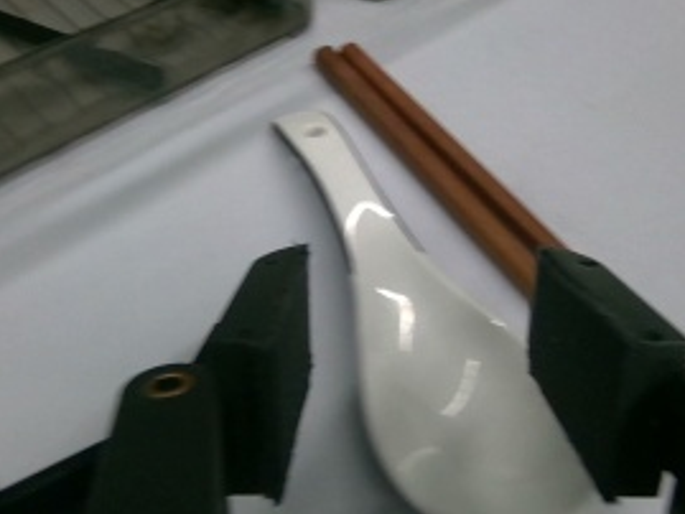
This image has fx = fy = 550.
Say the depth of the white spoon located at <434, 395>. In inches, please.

4.3 inches.

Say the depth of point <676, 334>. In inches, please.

2.6 inches.

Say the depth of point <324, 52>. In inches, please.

7.3 inches.

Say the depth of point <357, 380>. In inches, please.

5.0 inches.

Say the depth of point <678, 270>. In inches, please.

5.7 inches.

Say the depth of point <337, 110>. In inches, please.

7.1 inches.

